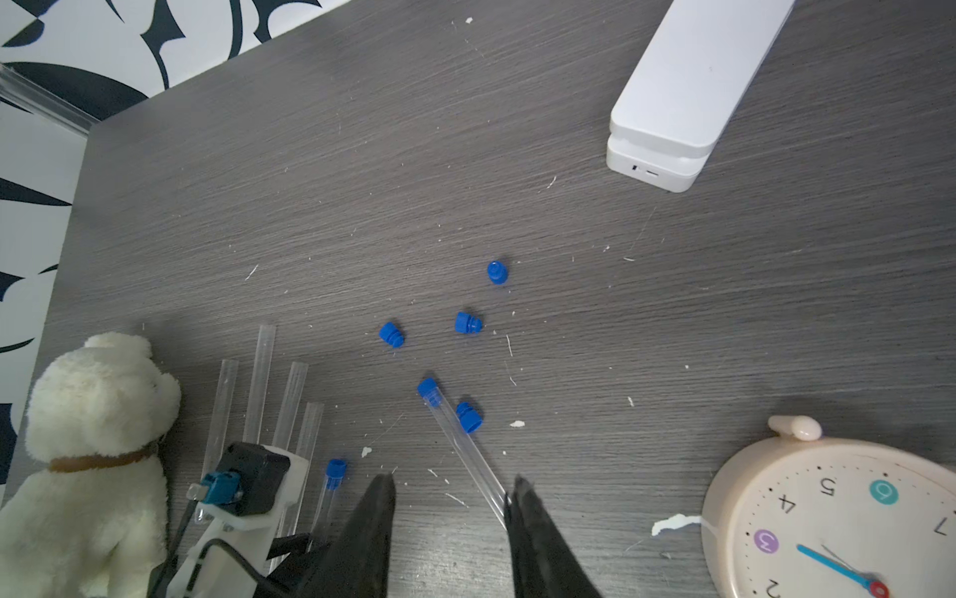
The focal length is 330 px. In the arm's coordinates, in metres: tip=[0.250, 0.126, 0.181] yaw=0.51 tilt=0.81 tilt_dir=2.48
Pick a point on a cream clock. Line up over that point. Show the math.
Cream clock: pixel (828, 518)
Going straight down, the gripper lands at: (549, 436)
Error right in the picture ~ 0.140 m
Error up in the picture ~ -0.028 m
Picture right, in the arm's axes = (cos(yaw), sin(yaw)) = (cos(0.51), sin(0.51)) = (0.873, 0.488)
Picture up, in the arm's axes = (-sin(yaw), cos(yaw)) = (-0.488, 0.873)
Move = error right * picture right + error up * picture up = 0.140 * (0.873, 0.488) + (-0.028) * (-0.488, 0.873) = (0.136, 0.044) m
Goal = tip + move = (0.250, 0.126) + (0.136, 0.044) = (0.386, 0.170) m
Length of the move = sqrt(0.136**2 + 0.044**2) = 0.143 m
Lined up to begin with (within 0.02 m)? 0.143 >= 0.02, so no
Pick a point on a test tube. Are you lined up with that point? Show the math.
Test tube: pixel (493, 491)
Going straight down, the gripper lands at: (549, 436)
Error right in the picture ~ -0.043 m
Error up in the picture ~ -0.039 m
Picture right, in the arm's axes = (cos(yaw), sin(yaw)) = (cos(0.51), sin(0.51)) = (0.873, 0.488)
Picture up, in the arm's axes = (-sin(yaw), cos(yaw)) = (-0.488, 0.873)
Move = error right * picture right + error up * picture up = -0.043 * (0.873, 0.488) + (-0.039) * (-0.488, 0.873) = (-0.019, -0.055) m
Goal = tip + move = (0.250, 0.126) + (-0.019, -0.055) = (0.231, 0.071) m
Length of the move = sqrt((-0.019)**2 + (-0.055)**2) = 0.058 m
Lined up (within 0.02 m)? 0.058 >= 0.02, so no
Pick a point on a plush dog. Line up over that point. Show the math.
Plush dog: pixel (84, 516)
Going straight down, the gripper lands at: (549, 436)
Error right in the picture ~ -0.383 m
Error up in the picture ~ -0.071 m
Picture right, in the arm's axes = (cos(yaw), sin(yaw)) = (cos(0.51), sin(0.51)) = (0.873, 0.488)
Picture up, in the arm's axes = (-sin(yaw), cos(yaw)) = (-0.488, 0.873)
Move = error right * picture right + error up * picture up = -0.383 * (0.873, 0.488) + (-0.071) * (-0.488, 0.873) = (-0.300, -0.249) m
Goal = tip + move = (0.250, 0.126) + (-0.300, -0.249) = (-0.050, -0.123) m
Length of the move = sqrt((-0.300)**2 + (-0.249)**2) = 0.390 m
Lined up to begin with (within 0.02 m)? 0.390 >= 0.02, so no
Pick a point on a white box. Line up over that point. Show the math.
White box: pixel (712, 42)
Going straight down, the gripper lands at: (549, 436)
Error right in the picture ~ 0.124 m
Error up in the picture ~ 0.232 m
Picture right, in the arm's axes = (cos(yaw), sin(yaw)) = (cos(0.51), sin(0.51)) = (0.873, 0.488)
Picture up, in the arm's axes = (-sin(yaw), cos(yaw)) = (-0.488, 0.873)
Move = error right * picture right + error up * picture up = 0.124 * (0.873, 0.488) + 0.232 * (-0.488, 0.873) = (-0.005, 0.263) m
Goal = tip + move = (0.250, 0.126) + (-0.005, 0.263) = (0.245, 0.389) m
Length of the move = sqrt((-0.005)**2 + 0.263**2) = 0.263 m
Lined up to begin with (within 0.02 m)? 0.263 >= 0.02, so no
